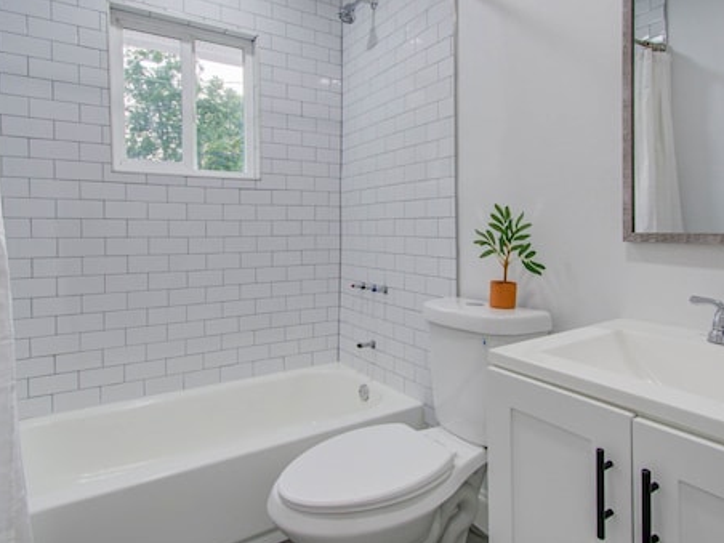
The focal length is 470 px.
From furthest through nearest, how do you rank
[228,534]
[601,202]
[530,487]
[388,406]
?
[388,406]
[228,534]
[601,202]
[530,487]

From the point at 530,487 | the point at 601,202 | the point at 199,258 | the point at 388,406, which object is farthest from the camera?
the point at 199,258

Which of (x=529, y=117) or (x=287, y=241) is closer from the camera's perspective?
(x=529, y=117)

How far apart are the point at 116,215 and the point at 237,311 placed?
0.75 m

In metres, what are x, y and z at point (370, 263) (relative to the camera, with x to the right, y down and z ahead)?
(0.06, -0.04, 2.58)

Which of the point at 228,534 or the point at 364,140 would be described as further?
the point at 364,140

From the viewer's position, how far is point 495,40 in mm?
1751

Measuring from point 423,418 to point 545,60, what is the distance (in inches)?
61.3

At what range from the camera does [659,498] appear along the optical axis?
0.74 metres

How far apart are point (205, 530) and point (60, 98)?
6.27 feet

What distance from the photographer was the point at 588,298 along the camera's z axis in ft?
4.71

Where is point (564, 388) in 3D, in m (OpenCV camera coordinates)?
(0.41, 0.24, 0.92)

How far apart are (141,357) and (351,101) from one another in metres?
1.76

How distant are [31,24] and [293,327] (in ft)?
6.00

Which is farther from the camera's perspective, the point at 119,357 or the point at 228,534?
the point at 119,357

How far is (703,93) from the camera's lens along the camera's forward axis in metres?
1.13

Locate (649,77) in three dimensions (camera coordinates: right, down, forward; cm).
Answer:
(80, -54, 124)

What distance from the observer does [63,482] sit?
2.10m

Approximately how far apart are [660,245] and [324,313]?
197cm

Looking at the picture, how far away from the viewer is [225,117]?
2659mm

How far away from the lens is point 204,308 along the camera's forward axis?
255 cm

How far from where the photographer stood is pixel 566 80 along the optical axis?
148 centimetres

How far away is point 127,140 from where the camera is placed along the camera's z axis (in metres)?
2.43
